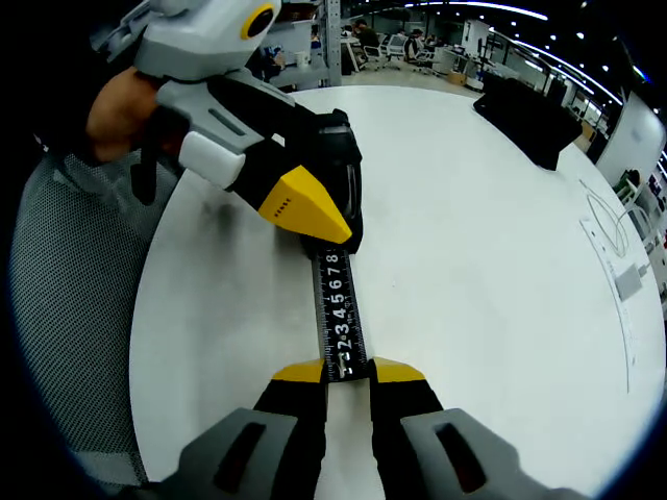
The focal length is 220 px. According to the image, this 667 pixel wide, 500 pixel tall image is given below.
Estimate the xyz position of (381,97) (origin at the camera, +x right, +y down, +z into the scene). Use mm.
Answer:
(79, -316, 352)

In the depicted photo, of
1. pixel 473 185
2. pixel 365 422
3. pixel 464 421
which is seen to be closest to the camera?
pixel 464 421

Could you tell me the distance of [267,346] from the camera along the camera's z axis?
13.1 cm

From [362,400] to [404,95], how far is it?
0.52m

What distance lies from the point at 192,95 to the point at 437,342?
0.717 ft

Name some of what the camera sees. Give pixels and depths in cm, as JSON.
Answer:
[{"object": "blade", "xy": [335, 314], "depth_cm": 12.2}, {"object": "case", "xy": [339, 177], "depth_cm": 11.8}]

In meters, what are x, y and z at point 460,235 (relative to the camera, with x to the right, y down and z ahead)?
(0.103, -0.018, 0.173)

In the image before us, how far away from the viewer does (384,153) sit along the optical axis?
236 millimetres

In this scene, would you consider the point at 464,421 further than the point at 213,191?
No

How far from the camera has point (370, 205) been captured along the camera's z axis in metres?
0.19

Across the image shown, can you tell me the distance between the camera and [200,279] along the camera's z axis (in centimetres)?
15.6

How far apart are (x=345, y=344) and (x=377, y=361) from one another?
2.2 centimetres

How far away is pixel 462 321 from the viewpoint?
0.443 ft

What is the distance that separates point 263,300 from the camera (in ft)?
0.48

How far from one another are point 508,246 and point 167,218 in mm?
366

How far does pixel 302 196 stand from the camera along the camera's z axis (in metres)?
0.10

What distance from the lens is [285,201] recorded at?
105 mm

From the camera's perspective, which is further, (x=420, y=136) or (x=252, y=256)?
(x=420, y=136)
